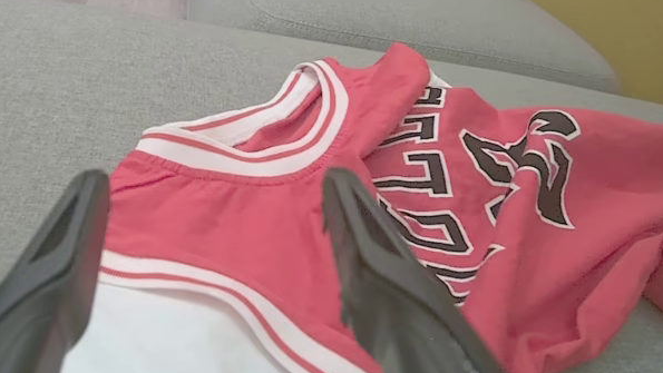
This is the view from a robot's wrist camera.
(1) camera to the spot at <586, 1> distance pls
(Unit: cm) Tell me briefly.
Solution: Roughly 95.9 cm.
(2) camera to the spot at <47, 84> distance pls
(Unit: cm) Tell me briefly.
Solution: Roughly 29.0 cm.
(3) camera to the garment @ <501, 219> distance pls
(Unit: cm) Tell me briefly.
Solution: Roughly 26.0 cm.
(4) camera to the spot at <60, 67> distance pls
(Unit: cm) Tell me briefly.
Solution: Roughly 30.8 cm.
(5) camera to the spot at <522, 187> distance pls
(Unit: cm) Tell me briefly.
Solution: Roughly 27.4 cm.
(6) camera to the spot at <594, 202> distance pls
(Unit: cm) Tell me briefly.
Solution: Roughly 33.0 cm.
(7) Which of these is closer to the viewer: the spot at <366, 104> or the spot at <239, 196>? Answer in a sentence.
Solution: Pretty sure it's the spot at <239, 196>.
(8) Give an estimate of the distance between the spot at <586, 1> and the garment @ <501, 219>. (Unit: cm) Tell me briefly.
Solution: roughly 83.8 cm
